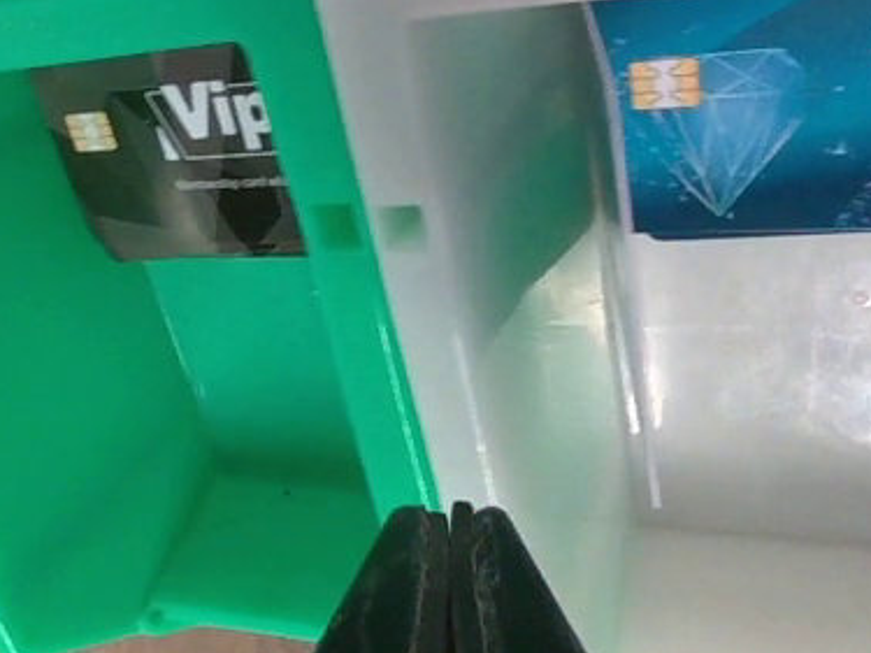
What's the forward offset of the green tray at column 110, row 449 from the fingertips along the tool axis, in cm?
Around 10.8 cm to go.
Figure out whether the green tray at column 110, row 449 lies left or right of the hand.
Pretty sure it's left.
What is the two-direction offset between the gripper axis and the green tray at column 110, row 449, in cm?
Move the gripper 8.4 cm left and 7.2 cm down.
